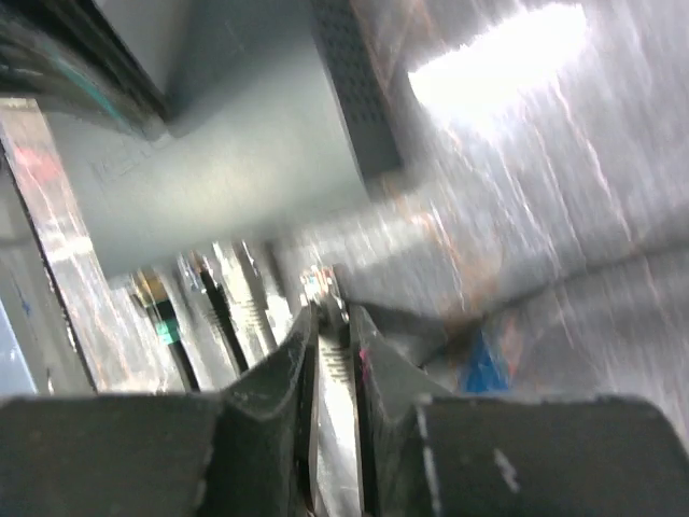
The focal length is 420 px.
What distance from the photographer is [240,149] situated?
12.9 centimetres

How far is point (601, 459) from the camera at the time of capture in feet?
0.101

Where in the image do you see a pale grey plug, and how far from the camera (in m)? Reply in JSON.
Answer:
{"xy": [327, 293], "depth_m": 0.152}

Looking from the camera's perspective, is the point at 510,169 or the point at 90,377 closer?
the point at 510,169

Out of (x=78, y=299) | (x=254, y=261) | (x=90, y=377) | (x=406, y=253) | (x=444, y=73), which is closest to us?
(x=444, y=73)

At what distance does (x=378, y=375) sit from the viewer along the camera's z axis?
0.286 feet

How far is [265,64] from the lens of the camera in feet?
0.379

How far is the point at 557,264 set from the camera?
110 mm

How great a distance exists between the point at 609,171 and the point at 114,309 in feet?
0.886

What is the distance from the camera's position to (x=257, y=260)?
6.89 inches

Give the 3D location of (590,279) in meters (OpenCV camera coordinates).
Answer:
(0.063, 0.005, 0.107)

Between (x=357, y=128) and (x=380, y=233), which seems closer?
(x=357, y=128)

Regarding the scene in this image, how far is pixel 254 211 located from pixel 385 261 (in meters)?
0.046

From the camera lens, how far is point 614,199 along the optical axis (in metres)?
0.099

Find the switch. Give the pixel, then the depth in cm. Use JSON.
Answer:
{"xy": [237, 163], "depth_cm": 13.2}

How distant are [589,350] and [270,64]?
4.55 inches

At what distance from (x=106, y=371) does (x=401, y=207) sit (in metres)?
0.268

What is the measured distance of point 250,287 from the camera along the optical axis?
16.0cm

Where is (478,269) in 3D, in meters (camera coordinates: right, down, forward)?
(0.040, 0.003, 0.123)
